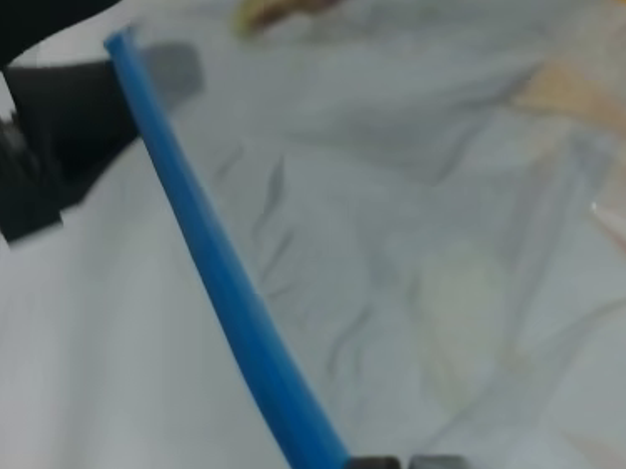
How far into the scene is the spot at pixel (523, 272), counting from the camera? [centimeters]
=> 34.1 centimeters
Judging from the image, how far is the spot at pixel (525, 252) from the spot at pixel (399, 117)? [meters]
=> 0.098 meters
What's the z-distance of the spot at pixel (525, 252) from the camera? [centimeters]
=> 34.3 centimeters
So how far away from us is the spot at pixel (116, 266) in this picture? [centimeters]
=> 59.7 centimeters
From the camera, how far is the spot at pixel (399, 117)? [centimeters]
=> 41.5 centimeters
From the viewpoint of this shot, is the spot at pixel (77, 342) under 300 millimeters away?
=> no
